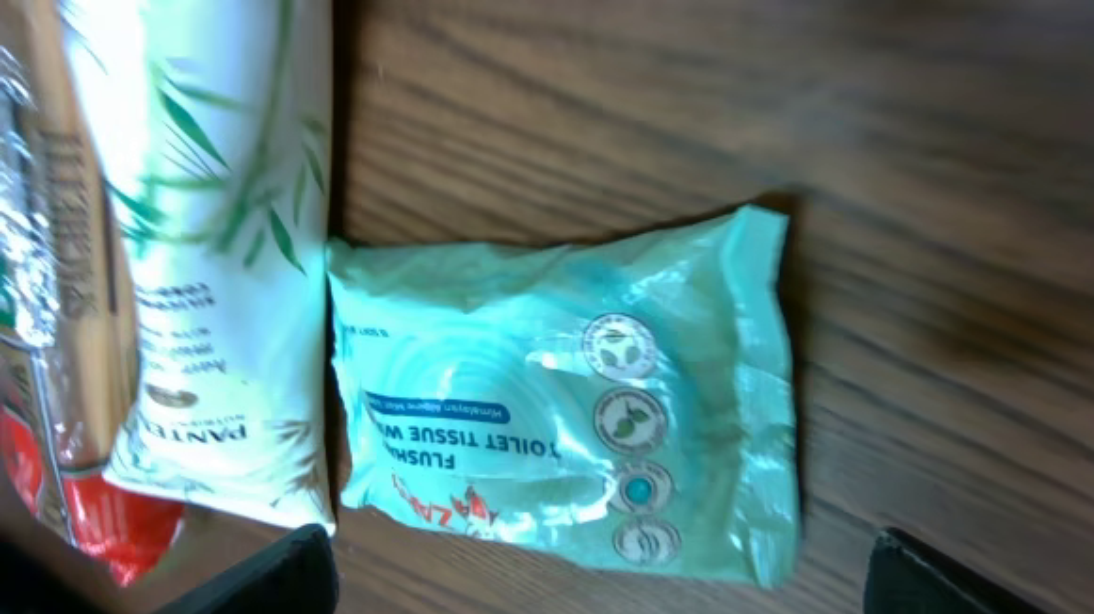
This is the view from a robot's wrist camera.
1. Tell me the width of the wipes at (563, 443) in the real world. (in inches) Digits only.
2.7
